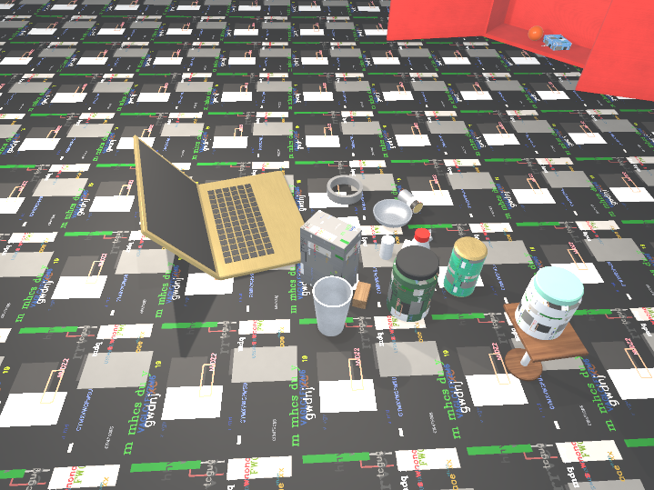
**How far does the box at (x=328, y=249) lie from the point of view of this shot? Roughly is fine.**
About 93 cm

**Identify whichever of the cylinder at (x=387, y=247) and pixel (x=194, y=177) lies farther from the camera.**
Pixel (x=194, y=177)

**depth of the battery at (x=410, y=201)
Roughly is fine.**
About 121 cm

**distance camera pixel (x=263, y=255)
Roughly is fine.**
About 109 cm

**Range to pixel (x=494, y=200)? Roughly is fine.**
About 127 cm

**Give the 3D distance separating pixel (x=194, y=177) and the cylinder at (x=387, y=247). Roughly is fine.**
About 57 cm

**Distance from camera to pixel (x=163, y=197): does it exceed 50 cm? Yes or no?**
Yes

**Is it pixel (x=449, y=469) or pixel (x=358, y=190) that's farther from the camera?**
Pixel (x=358, y=190)

